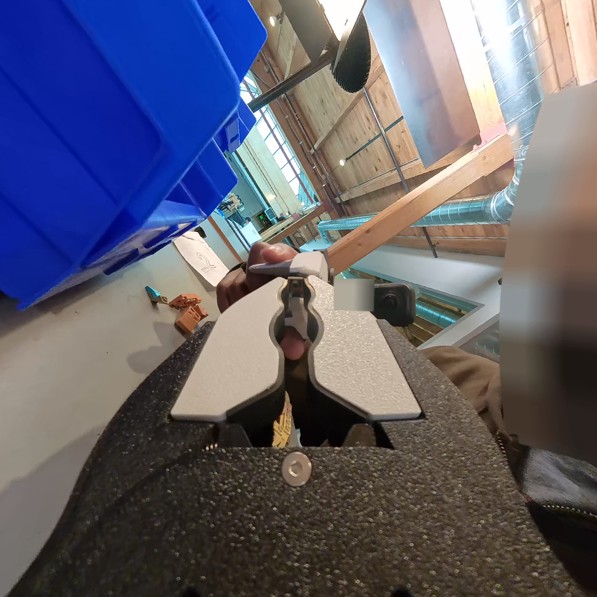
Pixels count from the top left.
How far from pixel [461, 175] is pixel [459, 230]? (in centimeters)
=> 196.6 cm
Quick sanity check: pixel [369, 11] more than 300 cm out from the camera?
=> No
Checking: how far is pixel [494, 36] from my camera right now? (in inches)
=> 53.0 in
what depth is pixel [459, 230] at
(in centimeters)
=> 345.5 cm
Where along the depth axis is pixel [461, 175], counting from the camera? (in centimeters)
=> 179.8 cm
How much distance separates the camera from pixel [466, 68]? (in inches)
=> 70.1 in
